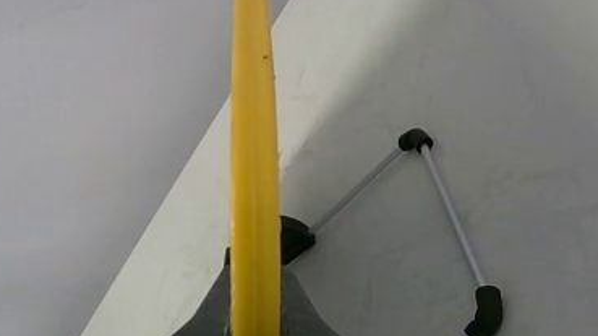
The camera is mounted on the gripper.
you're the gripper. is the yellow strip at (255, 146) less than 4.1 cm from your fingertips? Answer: no
